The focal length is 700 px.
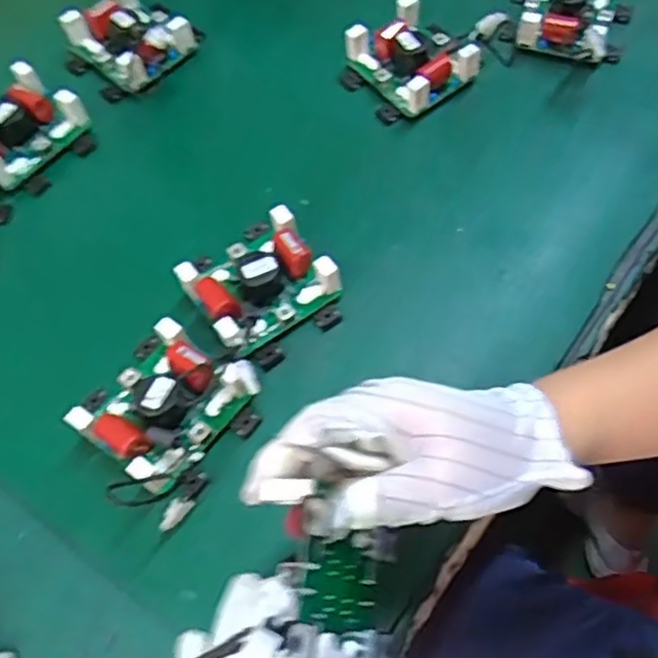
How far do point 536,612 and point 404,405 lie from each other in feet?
0.858

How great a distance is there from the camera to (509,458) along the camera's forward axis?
0.305 meters

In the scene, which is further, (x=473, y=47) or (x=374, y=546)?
(x=473, y=47)

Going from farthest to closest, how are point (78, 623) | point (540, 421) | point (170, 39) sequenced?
1. point (170, 39)
2. point (78, 623)
3. point (540, 421)

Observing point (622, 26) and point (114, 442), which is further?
point (622, 26)

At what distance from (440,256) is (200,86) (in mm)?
268

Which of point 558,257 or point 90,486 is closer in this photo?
point 90,486

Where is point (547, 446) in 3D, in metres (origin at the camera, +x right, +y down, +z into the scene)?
(0.100, 0.054, 0.311)

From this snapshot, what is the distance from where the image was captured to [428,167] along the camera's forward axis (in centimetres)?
53.6

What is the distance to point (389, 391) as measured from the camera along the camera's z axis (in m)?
0.313

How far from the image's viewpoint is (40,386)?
0.498m

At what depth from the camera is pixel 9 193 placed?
0.554 m

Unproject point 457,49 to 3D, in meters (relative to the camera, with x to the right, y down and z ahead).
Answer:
(0.101, -0.216, 0.542)

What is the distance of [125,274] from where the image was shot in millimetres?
540

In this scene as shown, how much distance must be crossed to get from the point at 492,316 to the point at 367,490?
0.675 feet

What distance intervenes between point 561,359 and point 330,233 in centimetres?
19.0

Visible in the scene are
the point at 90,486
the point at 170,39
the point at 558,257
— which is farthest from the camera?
the point at 170,39

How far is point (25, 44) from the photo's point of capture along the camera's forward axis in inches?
32.65

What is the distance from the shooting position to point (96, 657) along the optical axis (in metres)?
0.392

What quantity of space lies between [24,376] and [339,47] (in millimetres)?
363

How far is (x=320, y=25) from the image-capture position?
0.657 metres

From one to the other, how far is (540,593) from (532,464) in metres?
0.233

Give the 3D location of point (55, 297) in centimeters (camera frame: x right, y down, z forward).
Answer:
(-20.0, -2.3, 53.3)
